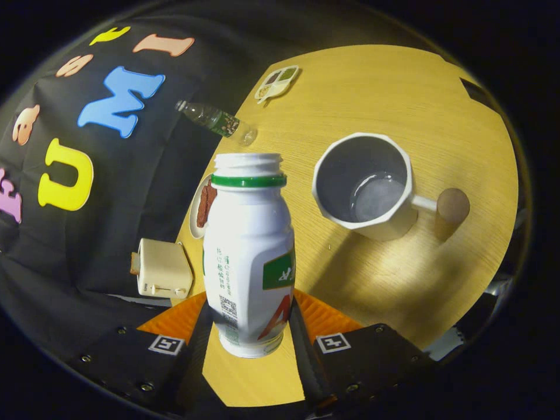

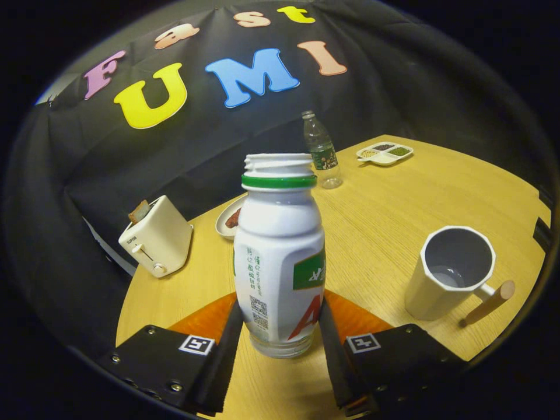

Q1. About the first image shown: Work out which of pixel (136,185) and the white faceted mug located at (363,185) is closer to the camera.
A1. white faceted mug located at (363,185)

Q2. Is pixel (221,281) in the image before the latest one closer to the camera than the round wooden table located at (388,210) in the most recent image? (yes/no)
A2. yes

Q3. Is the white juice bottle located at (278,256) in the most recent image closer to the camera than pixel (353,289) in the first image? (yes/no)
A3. yes

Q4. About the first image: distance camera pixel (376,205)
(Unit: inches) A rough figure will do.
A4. 7

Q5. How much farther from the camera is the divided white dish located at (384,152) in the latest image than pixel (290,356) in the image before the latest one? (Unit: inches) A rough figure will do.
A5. 15

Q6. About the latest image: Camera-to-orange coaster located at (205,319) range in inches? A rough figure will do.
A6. 4

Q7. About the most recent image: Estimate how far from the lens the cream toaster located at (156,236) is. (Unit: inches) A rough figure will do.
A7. 14

